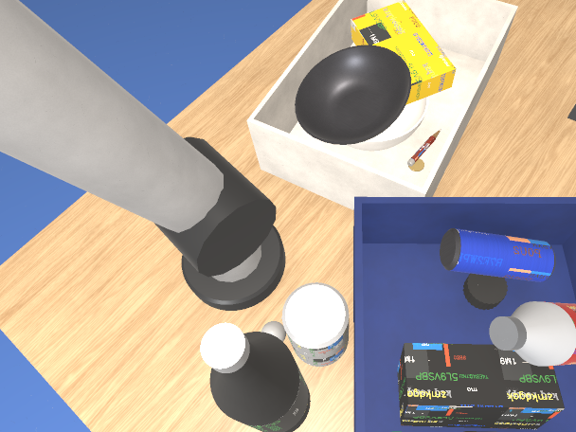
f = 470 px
[request] From the camera's point of view, which is nearer: the can near (496, 255) or the bottle near (255, 379)?
[reply] the bottle
[request] From the camera's point of view, which is nearer: pixel (50, 7) or pixel (43, 30)?
[reply] pixel (43, 30)
[request] From the camera's point of view, which is nearer: pixel (280, 423) or pixel (430, 335)?
[reply] pixel (280, 423)
